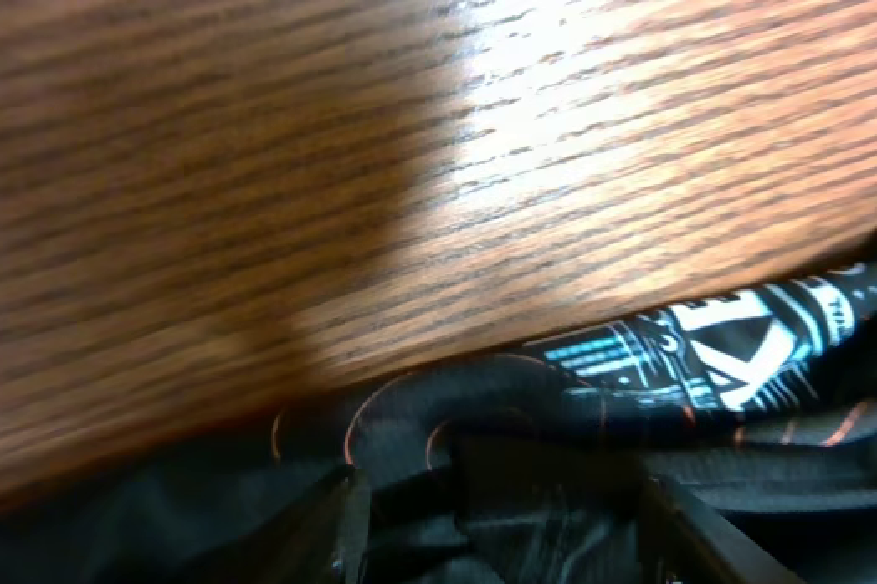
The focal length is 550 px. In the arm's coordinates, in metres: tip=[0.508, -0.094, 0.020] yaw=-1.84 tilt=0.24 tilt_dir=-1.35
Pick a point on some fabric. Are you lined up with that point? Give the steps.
Fabric: at (757, 444)
Going straight down, the gripper lands at: (496, 478)
Offset right in the image ≈ 0.052 m
Offset up in the image ≈ 0.002 m
Image right, in the arm's axes = (cos(yaw), sin(yaw)) = (cos(-1.84), sin(-1.84)) = (-0.266, -0.964)
Image up, in the arm's axes = (-sin(yaw), cos(yaw)) = (0.964, -0.266)
Move = offset right × image right + offset up × image up = 0.052 × (-0.266, -0.964) + 0.002 × (0.964, -0.266) = (-0.012, -0.051) m
New position = tip + move = (0.508, -0.094) + (-0.012, -0.051) = (0.496, -0.145) m
Distance to move = √((-0.012)² + (-0.051)²) = 0.052 m
Lined up (within 0.02 m)? 0.052 ≥ 0.02, so no
